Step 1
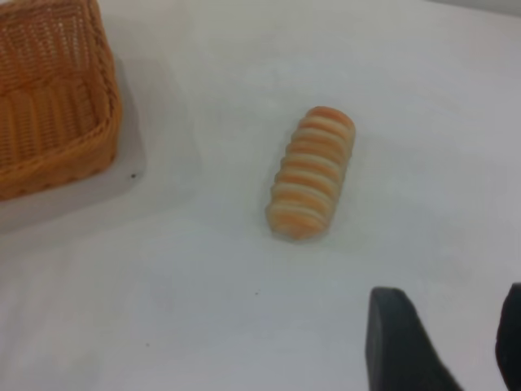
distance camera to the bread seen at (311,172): 46.7 centimeters
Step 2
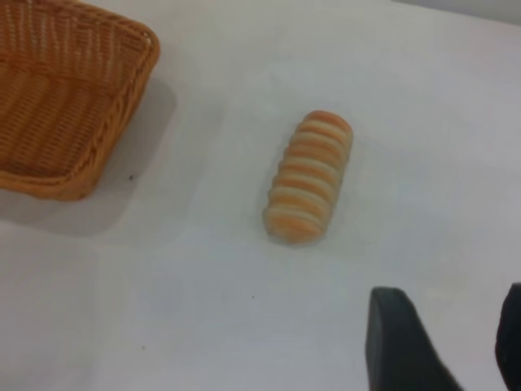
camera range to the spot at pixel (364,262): 47.1 centimeters
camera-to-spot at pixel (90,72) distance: 54.3 centimeters
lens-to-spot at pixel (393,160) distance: 52.6 centimeters
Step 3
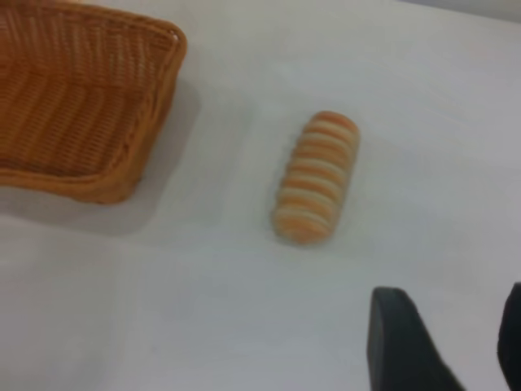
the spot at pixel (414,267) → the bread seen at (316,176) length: 12.5 centimeters
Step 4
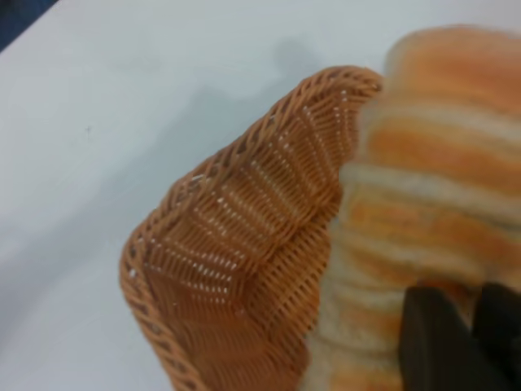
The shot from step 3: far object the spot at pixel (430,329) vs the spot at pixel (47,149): The spot at pixel (47,149)
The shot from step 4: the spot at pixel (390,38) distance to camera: 42.5 centimeters
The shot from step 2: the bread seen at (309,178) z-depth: 46.6 centimeters
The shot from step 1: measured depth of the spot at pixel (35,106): 54.1 centimeters
